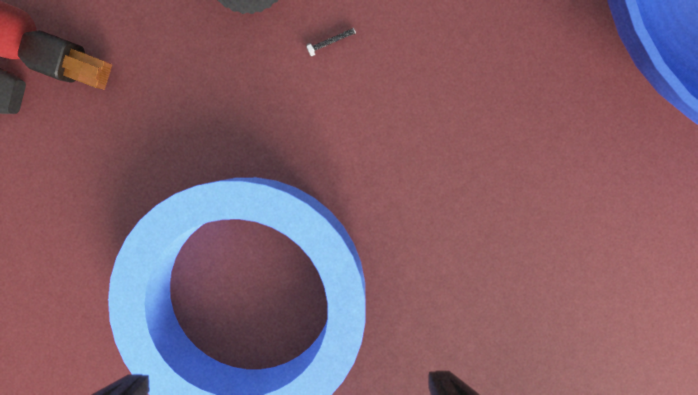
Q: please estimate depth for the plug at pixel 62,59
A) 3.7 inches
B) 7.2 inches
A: B
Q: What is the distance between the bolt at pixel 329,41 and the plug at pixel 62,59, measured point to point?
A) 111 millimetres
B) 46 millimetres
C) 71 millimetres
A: A
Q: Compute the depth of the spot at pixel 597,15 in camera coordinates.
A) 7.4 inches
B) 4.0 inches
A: A
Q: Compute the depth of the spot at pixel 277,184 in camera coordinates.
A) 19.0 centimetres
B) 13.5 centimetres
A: A
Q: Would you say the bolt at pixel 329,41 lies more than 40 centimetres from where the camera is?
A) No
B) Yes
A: A
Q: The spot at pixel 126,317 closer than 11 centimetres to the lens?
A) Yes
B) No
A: B
